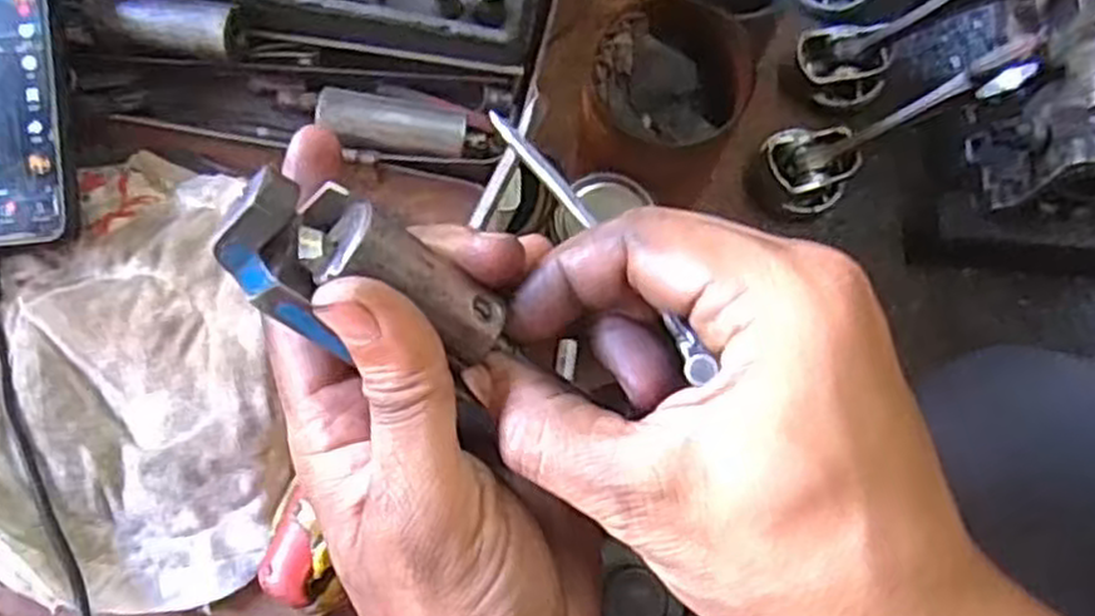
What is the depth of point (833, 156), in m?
0.638
